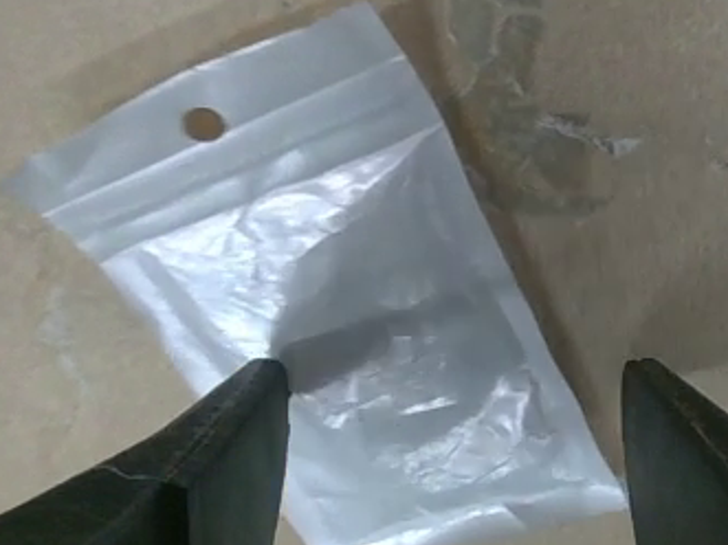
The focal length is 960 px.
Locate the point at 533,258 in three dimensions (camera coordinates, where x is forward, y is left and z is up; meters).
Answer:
(0.143, -0.026, 0.002)

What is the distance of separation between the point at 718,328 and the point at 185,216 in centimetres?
8.3

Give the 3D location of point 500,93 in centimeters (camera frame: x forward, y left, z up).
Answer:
(13.0, -1.9, 2.5)

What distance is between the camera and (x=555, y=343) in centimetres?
15.0

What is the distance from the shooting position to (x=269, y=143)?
0.451 ft

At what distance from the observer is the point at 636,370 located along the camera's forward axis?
5.34 inches

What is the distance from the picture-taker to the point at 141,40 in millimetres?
137

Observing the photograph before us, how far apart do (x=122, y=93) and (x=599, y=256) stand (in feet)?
0.241

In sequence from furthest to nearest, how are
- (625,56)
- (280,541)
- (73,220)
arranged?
1. (280,541)
2. (73,220)
3. (625,56)

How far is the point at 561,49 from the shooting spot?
0.126m

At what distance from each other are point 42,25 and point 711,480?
0.351 feet

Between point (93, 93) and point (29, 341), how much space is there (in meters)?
0.050

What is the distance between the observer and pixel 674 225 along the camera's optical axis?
135 mm

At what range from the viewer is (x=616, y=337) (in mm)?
147

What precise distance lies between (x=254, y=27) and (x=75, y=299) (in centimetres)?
5.8

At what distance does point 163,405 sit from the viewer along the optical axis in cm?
17.2

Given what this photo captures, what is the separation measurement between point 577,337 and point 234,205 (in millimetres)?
56

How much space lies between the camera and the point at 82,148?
0.147 m

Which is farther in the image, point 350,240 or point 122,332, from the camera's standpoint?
point 122,332

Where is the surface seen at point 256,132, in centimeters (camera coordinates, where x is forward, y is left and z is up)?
(13.7, 1.5, 2.0)

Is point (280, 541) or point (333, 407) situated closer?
point (333, 407)

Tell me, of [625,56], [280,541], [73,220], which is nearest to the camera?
[625,56]
